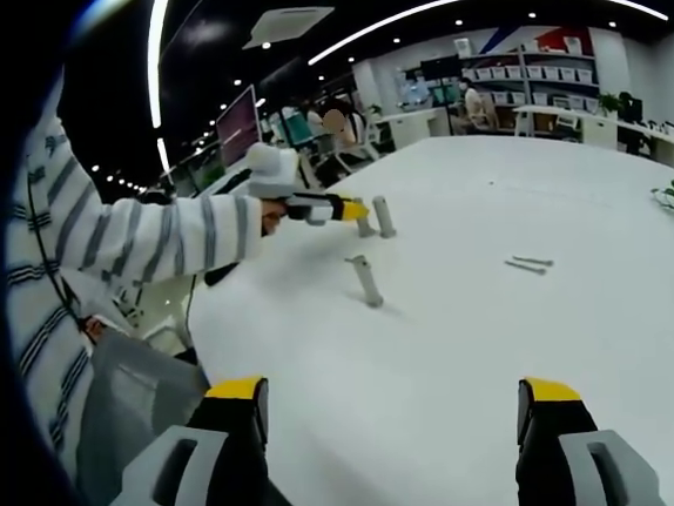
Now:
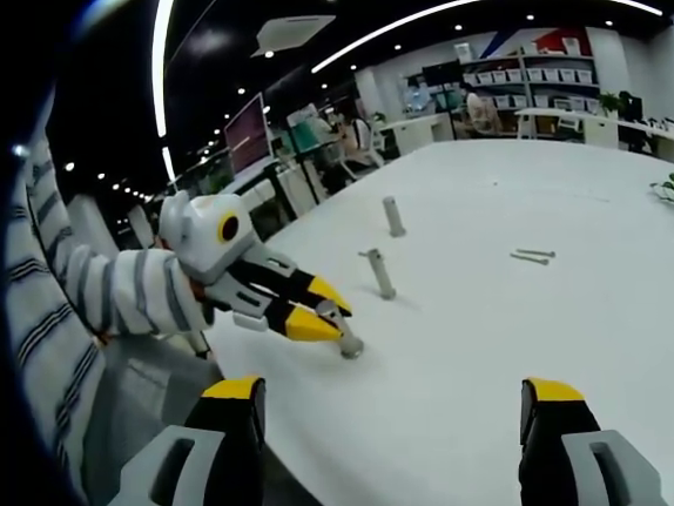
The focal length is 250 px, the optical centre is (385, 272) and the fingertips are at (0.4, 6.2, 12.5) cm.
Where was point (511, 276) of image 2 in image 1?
[506, 285]
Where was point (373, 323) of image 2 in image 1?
[360, 331]
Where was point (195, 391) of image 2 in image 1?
[182, 394]
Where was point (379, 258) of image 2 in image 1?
[365, 266]
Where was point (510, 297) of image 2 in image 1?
[503, 309]
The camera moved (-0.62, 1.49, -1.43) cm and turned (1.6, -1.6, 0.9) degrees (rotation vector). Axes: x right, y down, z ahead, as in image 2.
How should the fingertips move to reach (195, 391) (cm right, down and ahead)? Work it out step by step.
Match in image 1: (182, 394)
Lens distortion: too large to triangulate
Estimated depth ≈ 20.6 cm
Right of the camera ≈ -22.5 cm
Down from the camera ≈ 14.1 cm
From the fingertips = (right, down, depth) - fingertips = (-22.5, 14.1, 20.6) - (0.4, 6.2, 12.5) = (-22.9, 7.9, 8.1) cm
Between the fingers? no
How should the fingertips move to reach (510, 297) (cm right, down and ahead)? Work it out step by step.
Match in image 1: (503, 309)
Lens distortion: small
Corrected for the turn = (503, 309) rotated by (-1.6, 1.6, -0.9) degrees = (513, 315)
Shift in y = 315 - 297 = 18 px
Pixels from centre = 315 - 272 = 43 px
Depth = (focal length * move down - pixels from centre * move ahead) / shift = (250 * 1.49 - 43 * (-1.43)) / 18 = (372.5 - (-61.49)) / 18 = 433.99 / 18 = 24.1 cm
Right of the camera ≈ 13.3 cm
Down from the camera ≈ 2.7 cm
From the fingertips = (right, down, depth) - fingertips = (13.3, 2.7, 24.1) - (0.4, 6.2, 12.5) = (12.9, -3.5, 11.6) cm
Between the fingers? no
